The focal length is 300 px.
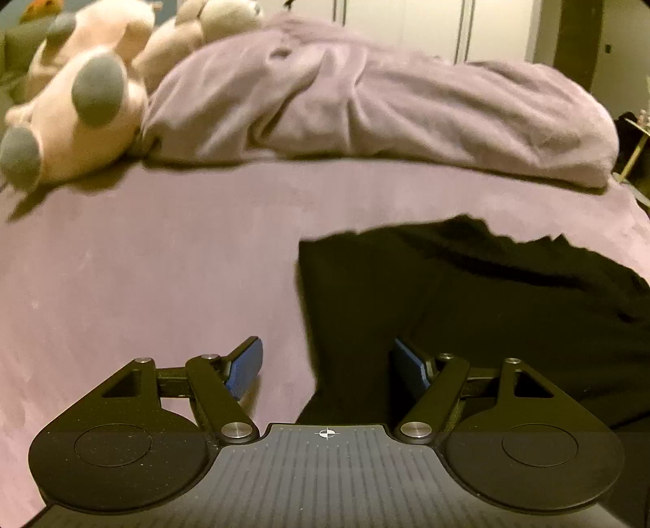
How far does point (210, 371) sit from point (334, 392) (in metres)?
0.088

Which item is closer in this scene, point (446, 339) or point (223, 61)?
point (446, 339)

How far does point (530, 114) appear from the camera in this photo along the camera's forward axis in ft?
1.208

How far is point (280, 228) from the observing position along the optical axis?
0.945 feet

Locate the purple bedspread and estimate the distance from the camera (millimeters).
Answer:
[141,276], 236 millimeters

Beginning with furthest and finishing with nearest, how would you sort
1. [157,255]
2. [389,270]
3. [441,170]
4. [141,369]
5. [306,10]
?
[306,10]
[441,170]
[157,255]
[389,270]
[141,369]

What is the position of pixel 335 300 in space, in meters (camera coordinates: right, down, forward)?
(0.007, 0.023, 0.207)

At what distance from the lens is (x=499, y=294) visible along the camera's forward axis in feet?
0.710

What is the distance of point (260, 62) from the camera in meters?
0.333

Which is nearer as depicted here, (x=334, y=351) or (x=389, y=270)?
(x=334, y=351)

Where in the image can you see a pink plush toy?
(85, 105)

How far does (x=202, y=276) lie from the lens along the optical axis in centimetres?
24.0

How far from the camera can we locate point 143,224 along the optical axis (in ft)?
0.962

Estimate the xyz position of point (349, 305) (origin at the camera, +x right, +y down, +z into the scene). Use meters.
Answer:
(0.016, 0.026, 0.204)

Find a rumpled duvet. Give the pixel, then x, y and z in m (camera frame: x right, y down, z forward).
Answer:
(365, 105), at (0.057, -0.231, 0.388)

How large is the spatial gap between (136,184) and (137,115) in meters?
0.123

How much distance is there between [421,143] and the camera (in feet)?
1.298

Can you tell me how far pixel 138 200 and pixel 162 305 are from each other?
200 millimetres

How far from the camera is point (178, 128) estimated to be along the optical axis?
1.151 feet

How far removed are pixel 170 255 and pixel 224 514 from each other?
262 millimetres
